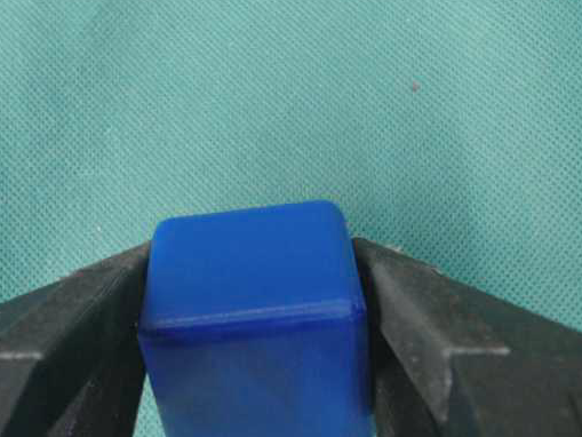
Camera-to-point at (44, 119) range? 0.196 m
depth from camera for the point at (286, 256) 0.138 m
Which one is less deep in the scene, the point at (37, 309) or the point at (138, 120)? the point at (37, 309)
the depth at the point at (80, 113)? 0.197 m
Determine whether the point at (256, 319) is positioned at a distance of less than 0.3 m from the camera. yep
Tell me how far into the scene the point at (455, 169) sits, measured from the camera. 0.190 m
